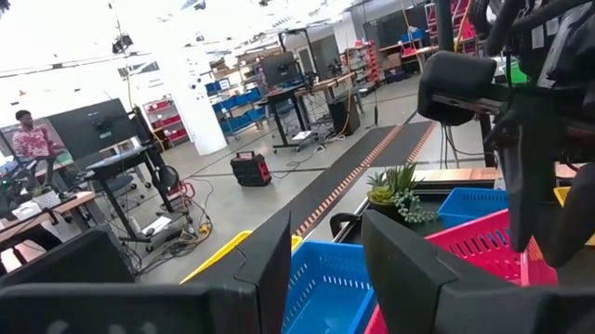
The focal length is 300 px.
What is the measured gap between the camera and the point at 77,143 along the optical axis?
266.0 cm

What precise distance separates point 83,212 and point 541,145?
324.7 centimetres

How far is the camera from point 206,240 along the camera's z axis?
9.360 ft

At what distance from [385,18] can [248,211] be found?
416.2 cm

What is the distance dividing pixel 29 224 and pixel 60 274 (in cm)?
52.3

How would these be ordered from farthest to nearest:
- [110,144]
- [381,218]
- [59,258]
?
1. [110,144]
2. [59,258]
3. [381,218]

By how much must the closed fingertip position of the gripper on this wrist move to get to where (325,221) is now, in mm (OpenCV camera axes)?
(198, 398, 2325)

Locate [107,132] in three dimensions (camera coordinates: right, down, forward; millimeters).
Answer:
(-1853, -362, 2873)

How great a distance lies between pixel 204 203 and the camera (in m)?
3.724

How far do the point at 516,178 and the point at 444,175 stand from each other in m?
0.694

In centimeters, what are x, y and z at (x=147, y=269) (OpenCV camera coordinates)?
(-137.2, 89.9, 268.7)

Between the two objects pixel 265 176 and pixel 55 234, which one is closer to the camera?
pixel 55 234

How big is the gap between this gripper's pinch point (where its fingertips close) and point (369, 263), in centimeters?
2.1

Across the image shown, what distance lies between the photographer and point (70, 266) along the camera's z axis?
206.3cm

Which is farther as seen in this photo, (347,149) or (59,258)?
(347,149)

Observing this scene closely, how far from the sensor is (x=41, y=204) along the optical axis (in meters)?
2.300

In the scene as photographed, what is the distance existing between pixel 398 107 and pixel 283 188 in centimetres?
250.4

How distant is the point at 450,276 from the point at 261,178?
360.2cm

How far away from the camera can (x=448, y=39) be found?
3.287 ft

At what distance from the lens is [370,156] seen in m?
3.394

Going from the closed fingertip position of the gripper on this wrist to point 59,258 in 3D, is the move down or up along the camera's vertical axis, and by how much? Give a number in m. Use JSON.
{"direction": "down", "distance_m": 0.587}

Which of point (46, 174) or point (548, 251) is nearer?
point (548, 251)

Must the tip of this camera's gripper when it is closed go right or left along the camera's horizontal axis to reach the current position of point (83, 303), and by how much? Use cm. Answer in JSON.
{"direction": "left", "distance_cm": 3.6}

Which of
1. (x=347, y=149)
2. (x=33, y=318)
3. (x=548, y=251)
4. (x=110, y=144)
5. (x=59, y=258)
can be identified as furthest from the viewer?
(x=347, y=149)

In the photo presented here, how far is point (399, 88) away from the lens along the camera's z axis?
540.8 cm

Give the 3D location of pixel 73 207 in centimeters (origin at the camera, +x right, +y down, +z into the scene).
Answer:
(-178.7, 29.8, 235.4)

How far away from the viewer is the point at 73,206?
92.04 inches
